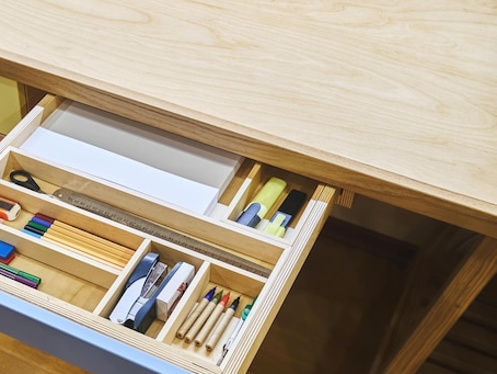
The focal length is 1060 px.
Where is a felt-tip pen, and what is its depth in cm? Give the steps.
Pixel: (235, 330)
Opposite edges: (217, 364), (255, 297)
Span in the image = sqrt((255 - 217)**2 + (364 - 297)**2) = 77 px
True span ~ 9.7 cm
Distance from the camera = focal length * true span / span in the image = 1060 * 9.7 / 77 = 133.5 cm
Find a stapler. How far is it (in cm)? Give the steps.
Pixel: (140, 295)
Opposite edges: (127, 327), (155, 253)
Span in the image = sqrt((155 - 127)**2 + (327 - 253)**2) = 79 px
True span ~ 9.8 cm
Distance from the camera = focal length * true span / span in the image = 1060 * 9.8 / 79 = 131.5 cm
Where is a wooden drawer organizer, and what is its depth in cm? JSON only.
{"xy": [106, 281], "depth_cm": 136.5}
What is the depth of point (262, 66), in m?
1.485
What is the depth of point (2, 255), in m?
1.387
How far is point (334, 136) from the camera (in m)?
1.387
